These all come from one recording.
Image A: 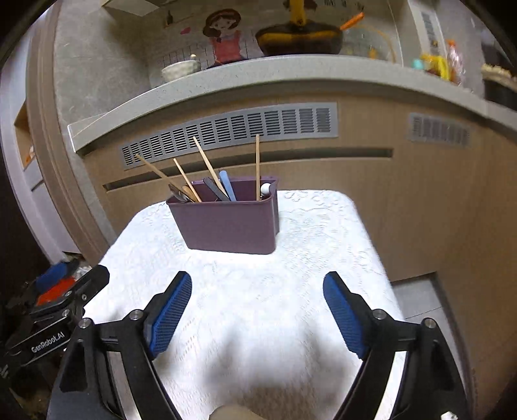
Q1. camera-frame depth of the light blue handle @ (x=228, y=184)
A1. The light blue handle @ (x=228, y=184) lies at roughly 34.9 centimeters from the camera.

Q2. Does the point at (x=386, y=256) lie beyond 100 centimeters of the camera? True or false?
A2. false

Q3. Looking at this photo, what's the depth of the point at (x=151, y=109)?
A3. The point at (x=151, y=109) has a depth from the camera of 37.1 centimeters.

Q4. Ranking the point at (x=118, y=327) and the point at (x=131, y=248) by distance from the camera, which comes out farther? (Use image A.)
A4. When the point at (x=118, y=327) and the point at (x=131, y=248) are compared by camera distance, the farther is the point at (x=131, y=248).

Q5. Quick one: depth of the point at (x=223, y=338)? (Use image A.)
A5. The camera is separated from the point at (x=223, y=338) by 21.8 centimeters.

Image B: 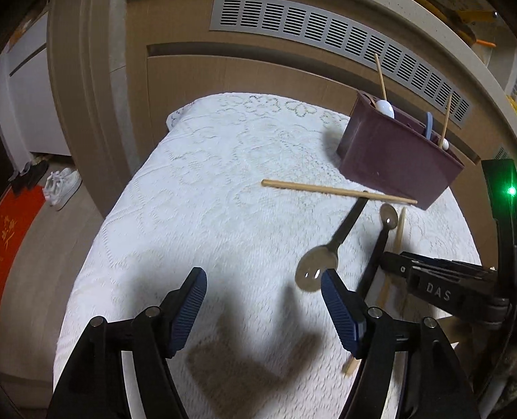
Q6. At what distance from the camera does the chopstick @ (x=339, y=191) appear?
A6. The chopstick @ (x=339, y=191) appears at a camera distance of 23.3 centimeters.

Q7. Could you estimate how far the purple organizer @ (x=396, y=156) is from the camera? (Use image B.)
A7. Looking through the camera, the purple organizer @ (x=396, y=156) is about 21.3 centimeters away.

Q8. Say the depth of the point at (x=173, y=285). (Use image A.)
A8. The image puts the point at (x=173, y=285) at a depth of 9.6 centimeters.

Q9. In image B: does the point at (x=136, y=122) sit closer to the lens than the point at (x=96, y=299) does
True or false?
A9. false

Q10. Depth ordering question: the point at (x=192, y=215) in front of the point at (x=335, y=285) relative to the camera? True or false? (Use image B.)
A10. false

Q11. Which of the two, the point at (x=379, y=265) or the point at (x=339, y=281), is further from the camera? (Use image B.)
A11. Between the point at (x=379, y=265) and the point at (x=339, y=281), the one lying at greater depth is the point at (x=379, y=265).

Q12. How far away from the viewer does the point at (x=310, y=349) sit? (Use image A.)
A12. The depth of the point at (x=310, y=349) is 19.1 centimeters.

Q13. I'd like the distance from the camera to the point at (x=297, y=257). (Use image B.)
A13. The distance between the lens and the point at (x=297, y=257) is 17.5 centimeters.

